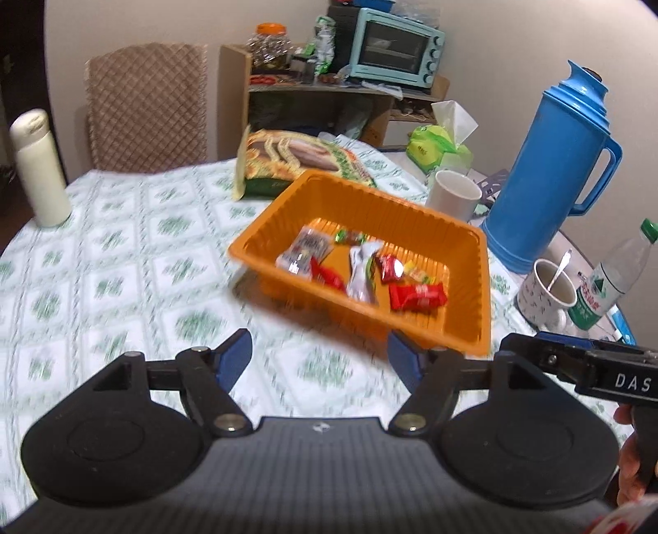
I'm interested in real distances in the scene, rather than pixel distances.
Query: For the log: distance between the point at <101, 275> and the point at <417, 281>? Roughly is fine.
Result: 399mm
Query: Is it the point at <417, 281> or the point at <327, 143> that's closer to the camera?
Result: The point at <417, 281>
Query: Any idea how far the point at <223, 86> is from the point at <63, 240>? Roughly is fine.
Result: 934mm
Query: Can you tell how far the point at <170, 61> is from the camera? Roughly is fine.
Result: 764mm
